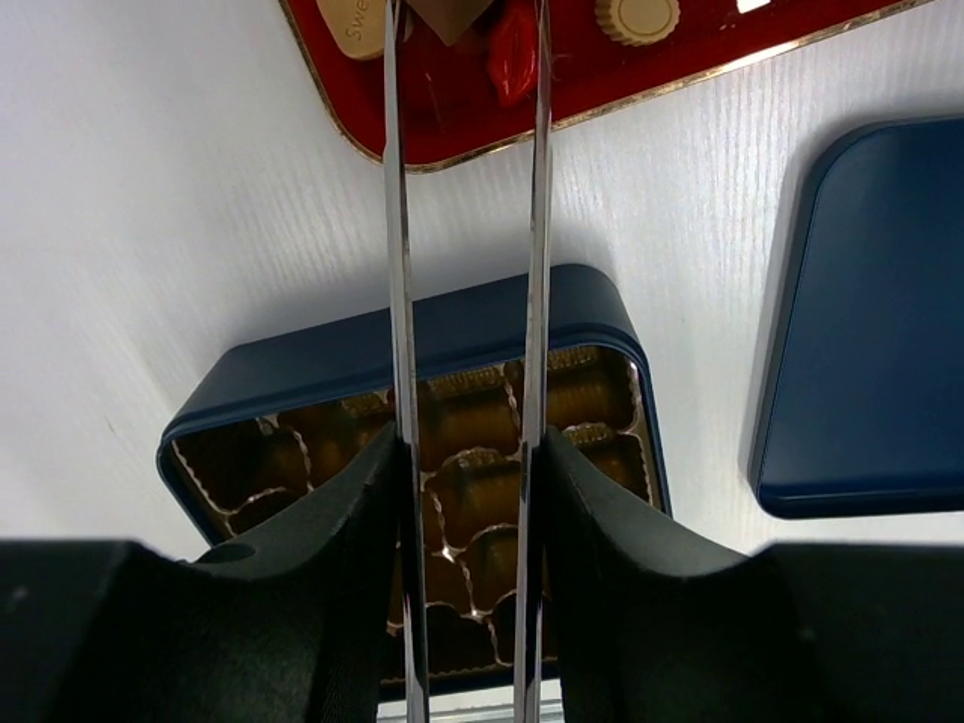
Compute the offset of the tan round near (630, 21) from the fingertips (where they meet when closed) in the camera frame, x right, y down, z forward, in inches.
(1.9, -4.8, 1.1)
